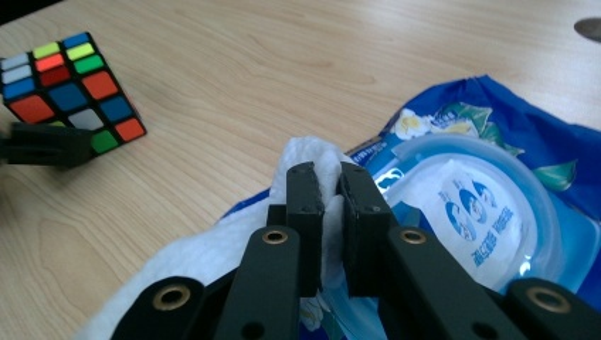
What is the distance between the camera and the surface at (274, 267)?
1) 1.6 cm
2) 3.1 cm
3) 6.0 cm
3) 6.0 cm
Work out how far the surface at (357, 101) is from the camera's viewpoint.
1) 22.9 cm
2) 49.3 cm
1) 22.9 cm
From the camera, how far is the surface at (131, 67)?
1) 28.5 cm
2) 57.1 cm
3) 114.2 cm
1) 28.5 cm
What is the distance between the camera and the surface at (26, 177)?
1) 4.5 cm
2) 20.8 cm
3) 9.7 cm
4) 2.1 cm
2) 20.8 cm
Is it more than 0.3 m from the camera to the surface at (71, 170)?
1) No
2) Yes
1) No
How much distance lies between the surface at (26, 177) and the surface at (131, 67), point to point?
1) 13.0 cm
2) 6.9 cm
1) 13.0 cm
